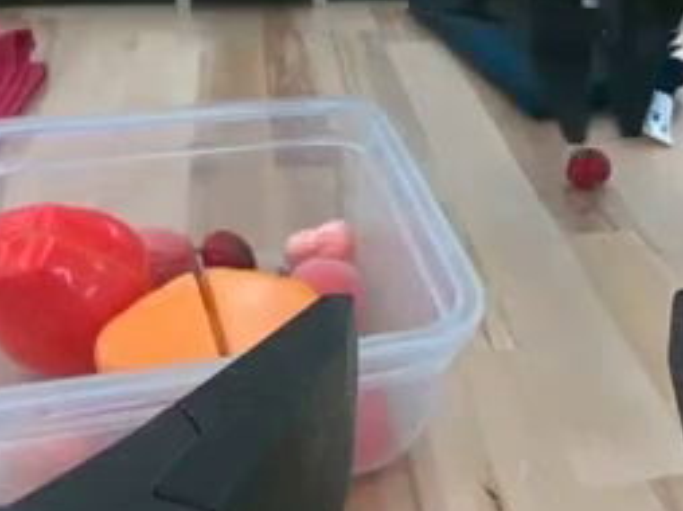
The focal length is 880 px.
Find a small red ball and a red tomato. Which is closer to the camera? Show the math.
Small red ball: pixel (587, 165), depth ≈ 45.5 cm
Red tomato: pixel (63, 262), depth ≈ 29.0 cm
Depths: 29.0 < 45.5
Closer to the camera: red tomato
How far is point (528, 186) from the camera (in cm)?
45.9
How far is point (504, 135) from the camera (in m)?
0.514
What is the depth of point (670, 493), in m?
0.283
